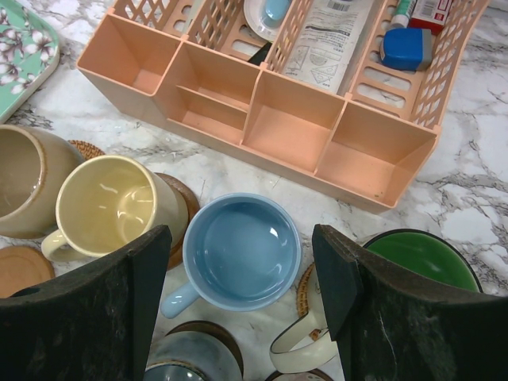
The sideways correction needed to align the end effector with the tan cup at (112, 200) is 5.2 inches to the left.
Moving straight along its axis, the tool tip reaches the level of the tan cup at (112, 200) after 4.3 inches.
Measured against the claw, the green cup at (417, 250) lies right.
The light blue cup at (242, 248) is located 6.9 inches from the end effector's fingertips.
